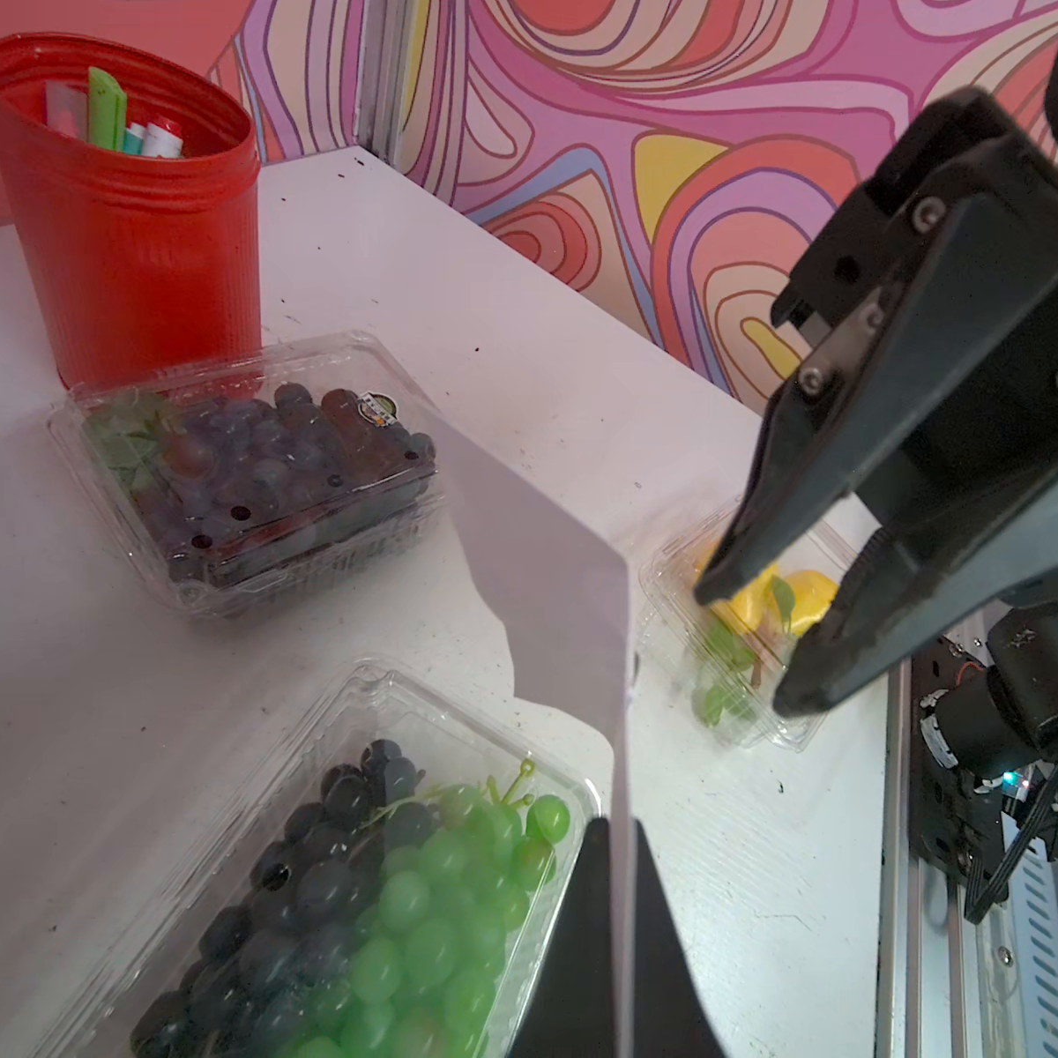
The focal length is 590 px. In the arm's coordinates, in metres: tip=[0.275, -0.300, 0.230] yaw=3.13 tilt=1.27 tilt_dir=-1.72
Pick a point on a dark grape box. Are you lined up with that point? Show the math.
Dark grape box: pixel (256, 472)
Where the gripper would land if it went straight down: (426, 1003)
Offset right in the picture ≈ -0.123 m
Offset up in the picture ≈ 0.186 m
Picture right, in the arm's axes = (cos(yaw), sin(yaw)) = (cos(3.13), sin(3.13)) = (-1.000, 0.012)
Picture up, in the arm's axes = (-sin(yaw), cos(yaw)) = (-0.012, -1.000)
Move = offset right × picture right + offset up × picture up = -0.123 × (-1.000, 0.012) + 0.186 × (-0.012, -1.000) = (0.121, -0.187) m
Goal = tip + move = (0.275, -0.300) + (0.121, -0.187) = (0.396, -0.487) m
Length of the move = √(0.121² + (-0.187)²) = 0.223 m
Lined up (within 0.02 m)? 0.223 ≥ 0.02, so no
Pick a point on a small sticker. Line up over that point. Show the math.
Small sticker: pixel (379, 409)
Where the gripper would land if it went straight down: (426, 1003)
Offset right in the picture ≈ -0.082 m
Offset up in the picture ≈ 0.249 m
Picture right, in the arm's axes = (cos(yaw), sin(yaw)) = (cos(3.13), sin(3.13)) = (-1.000, 0.012)
Picture up, in the arm's axes = (-sin(yaw), cos(yaw)) = (-0.012, -1.000)
Move = offset right × picture right + offset up × picture up = -0.082 × (-1.000, 0.012) + 0.249 × (-0.012, -1.000) = (0.079, -0.250) m
Goal = tip + move = (0.275, -0.300) + (0.079, -0.250) = (0.354, -0.550) m
Length of the move = √(0.079² + (-0.250)²) = 0.262 m
Lined up before the move (within 0.02 m)? 0.262 ≥ 0.02, so no
